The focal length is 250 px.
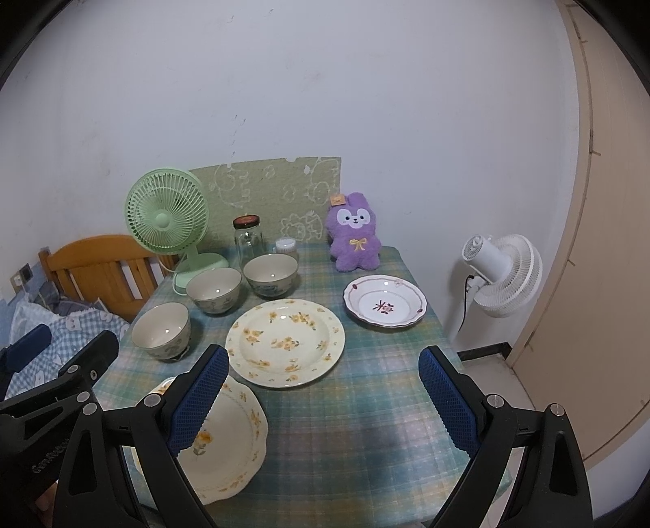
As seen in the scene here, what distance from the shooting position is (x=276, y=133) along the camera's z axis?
23.38 inches

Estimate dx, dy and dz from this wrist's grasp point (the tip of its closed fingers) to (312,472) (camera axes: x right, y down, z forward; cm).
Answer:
(-1.4, 20.8, 11.8)

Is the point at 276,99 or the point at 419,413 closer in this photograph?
the point at 419,413

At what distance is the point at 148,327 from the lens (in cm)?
39.4

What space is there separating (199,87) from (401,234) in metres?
0.777

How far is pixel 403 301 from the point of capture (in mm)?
534

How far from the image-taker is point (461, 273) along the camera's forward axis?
0.869 meters

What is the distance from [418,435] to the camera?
0.927 ft

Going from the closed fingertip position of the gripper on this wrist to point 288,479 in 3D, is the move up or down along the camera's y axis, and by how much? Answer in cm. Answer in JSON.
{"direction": "down", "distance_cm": 21.5}

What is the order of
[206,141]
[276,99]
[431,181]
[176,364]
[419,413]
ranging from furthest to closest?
1. [431,181]
2. [206,141]
3. [276,99]
4. [176,364]
5. [419,413]

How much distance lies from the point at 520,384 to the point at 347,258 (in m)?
1.280

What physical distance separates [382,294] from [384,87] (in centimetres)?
56.4

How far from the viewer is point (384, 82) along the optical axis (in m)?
0.519

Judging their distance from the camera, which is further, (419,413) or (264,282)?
(264,282)

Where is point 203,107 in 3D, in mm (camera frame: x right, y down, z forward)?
(-336, -480, 524)

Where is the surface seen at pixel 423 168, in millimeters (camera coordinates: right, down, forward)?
(302, -332, 661)

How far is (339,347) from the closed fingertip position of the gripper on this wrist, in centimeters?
27.5

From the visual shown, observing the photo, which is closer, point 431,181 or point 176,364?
point 176,364

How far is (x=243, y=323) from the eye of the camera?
44.5 cm

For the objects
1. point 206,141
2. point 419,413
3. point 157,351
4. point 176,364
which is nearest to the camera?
point 419,413

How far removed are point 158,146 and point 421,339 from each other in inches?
34.34

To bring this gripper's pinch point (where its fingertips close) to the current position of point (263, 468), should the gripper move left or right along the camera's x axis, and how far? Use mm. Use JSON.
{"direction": "left", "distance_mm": 78}

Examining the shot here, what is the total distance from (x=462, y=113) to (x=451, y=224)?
0.382 m

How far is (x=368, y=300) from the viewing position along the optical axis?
1.765 feet

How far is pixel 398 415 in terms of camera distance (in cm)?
31.5

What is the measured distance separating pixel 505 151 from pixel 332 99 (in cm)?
61.4

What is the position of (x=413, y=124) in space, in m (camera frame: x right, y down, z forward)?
(0.260, -0.442, 0.589)
